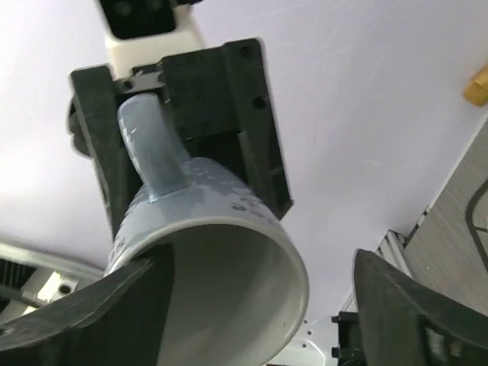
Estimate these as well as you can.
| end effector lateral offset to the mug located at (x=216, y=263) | left 0.8 inches |
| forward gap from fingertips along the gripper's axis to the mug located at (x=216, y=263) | 0.5 inches |
